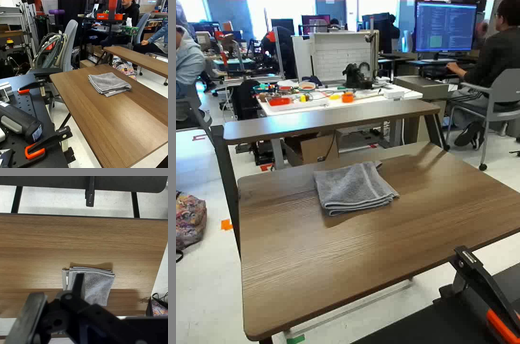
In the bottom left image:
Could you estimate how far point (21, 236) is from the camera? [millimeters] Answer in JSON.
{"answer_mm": 549}
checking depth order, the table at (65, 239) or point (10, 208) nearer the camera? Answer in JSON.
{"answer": "table at (65, 239)"}
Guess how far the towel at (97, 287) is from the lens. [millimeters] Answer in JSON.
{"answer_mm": 627}
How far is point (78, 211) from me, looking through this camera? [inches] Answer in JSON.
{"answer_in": 44.4}
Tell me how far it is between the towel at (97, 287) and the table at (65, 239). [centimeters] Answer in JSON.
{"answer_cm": 21.1}
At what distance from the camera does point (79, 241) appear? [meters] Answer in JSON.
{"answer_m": 0.554}
